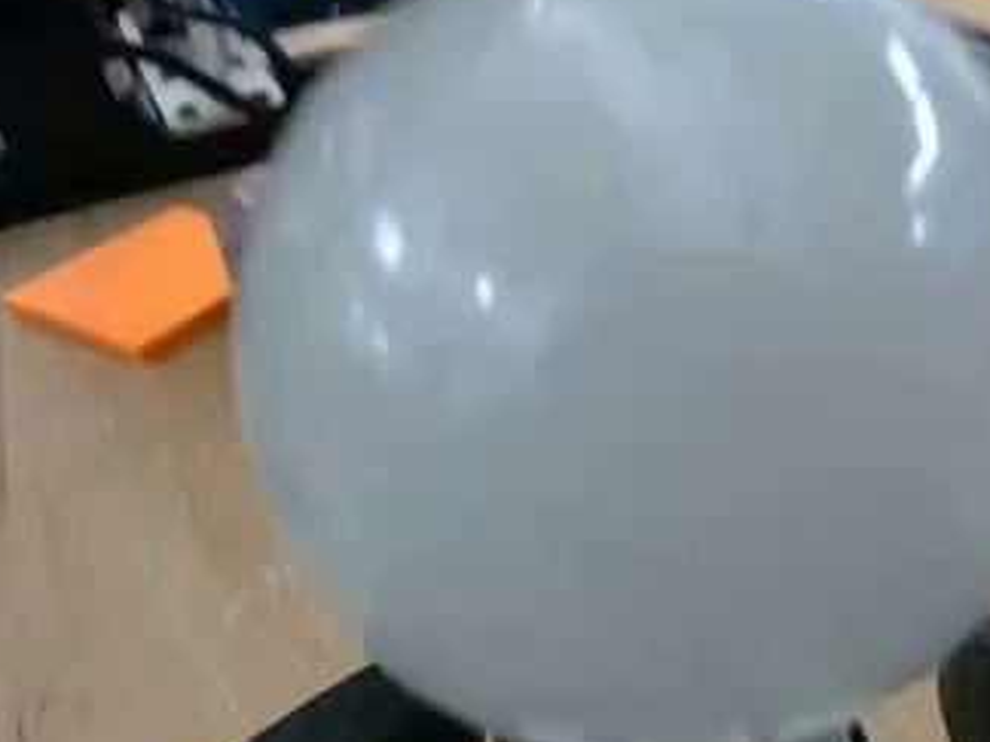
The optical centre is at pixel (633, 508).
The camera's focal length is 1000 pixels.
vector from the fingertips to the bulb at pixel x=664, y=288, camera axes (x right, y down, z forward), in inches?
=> [-0.3, -1.2, -2.2]
